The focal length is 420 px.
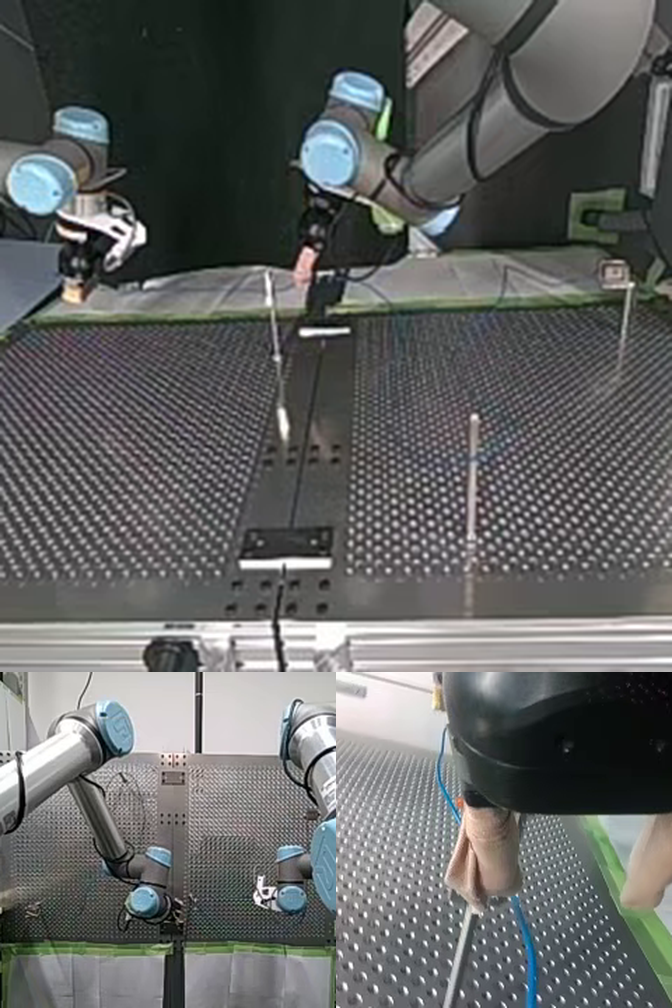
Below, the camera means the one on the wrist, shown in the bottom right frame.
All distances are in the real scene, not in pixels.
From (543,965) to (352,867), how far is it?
0.210m

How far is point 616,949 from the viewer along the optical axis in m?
0.404

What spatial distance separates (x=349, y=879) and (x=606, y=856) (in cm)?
34.5

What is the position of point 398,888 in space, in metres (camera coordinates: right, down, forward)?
(-0.100, 0.046, 0.418)

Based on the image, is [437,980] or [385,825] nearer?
[437,980]

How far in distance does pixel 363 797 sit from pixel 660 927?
406 millimetres

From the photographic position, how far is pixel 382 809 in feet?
1.847

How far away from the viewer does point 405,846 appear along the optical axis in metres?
0.493

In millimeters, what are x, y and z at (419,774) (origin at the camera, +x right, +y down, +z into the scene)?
(-134, -104, 708)

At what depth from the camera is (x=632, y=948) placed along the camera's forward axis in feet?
1.353

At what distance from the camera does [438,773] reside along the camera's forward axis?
2.425 ft

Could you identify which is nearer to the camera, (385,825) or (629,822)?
(385,825)

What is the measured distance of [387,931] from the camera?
0.362 metres

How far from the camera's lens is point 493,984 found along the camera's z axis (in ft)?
1.088

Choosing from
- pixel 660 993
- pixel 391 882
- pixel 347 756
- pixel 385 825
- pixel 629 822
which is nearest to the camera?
pixel 660 993

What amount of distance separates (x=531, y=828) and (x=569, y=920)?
0.719ft

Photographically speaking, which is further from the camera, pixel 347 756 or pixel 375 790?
pixel 347 756

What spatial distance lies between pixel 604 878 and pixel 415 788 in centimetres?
30.9

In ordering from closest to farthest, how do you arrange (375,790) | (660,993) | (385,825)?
(660,993) < (385,825) < (375,790)

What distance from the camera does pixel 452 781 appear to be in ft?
2.355

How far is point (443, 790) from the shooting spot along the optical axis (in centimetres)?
67.3

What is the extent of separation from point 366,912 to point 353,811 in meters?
0.198

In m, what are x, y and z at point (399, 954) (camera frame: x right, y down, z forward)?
(-0.081, 0.089, 0.341)
